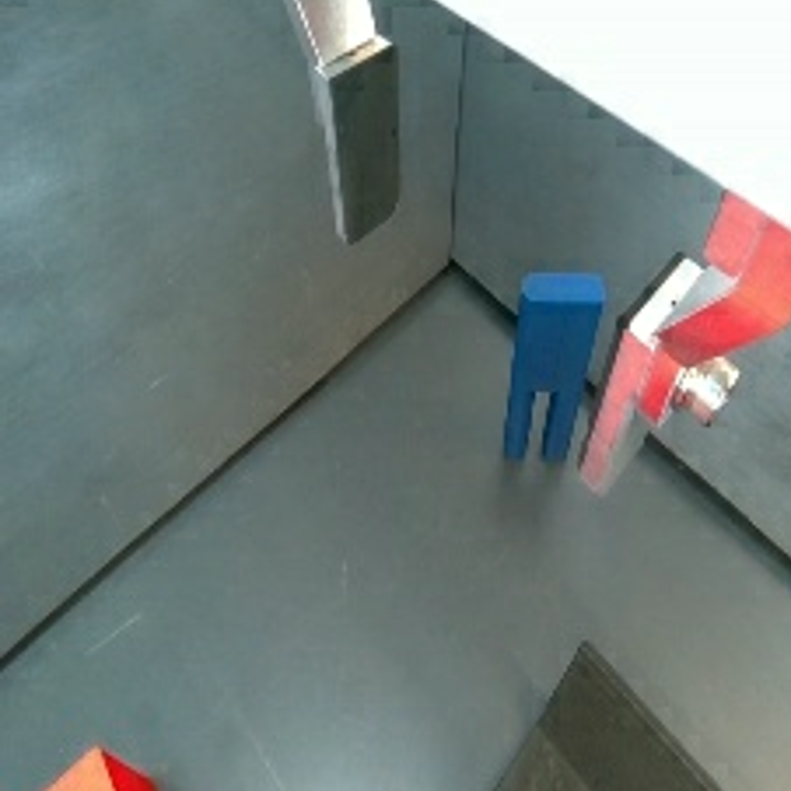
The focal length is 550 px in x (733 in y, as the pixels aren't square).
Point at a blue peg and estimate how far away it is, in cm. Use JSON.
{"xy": [558, 313], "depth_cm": 26.3}
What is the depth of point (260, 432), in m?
0.350
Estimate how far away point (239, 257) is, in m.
0.330
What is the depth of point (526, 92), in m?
0.380
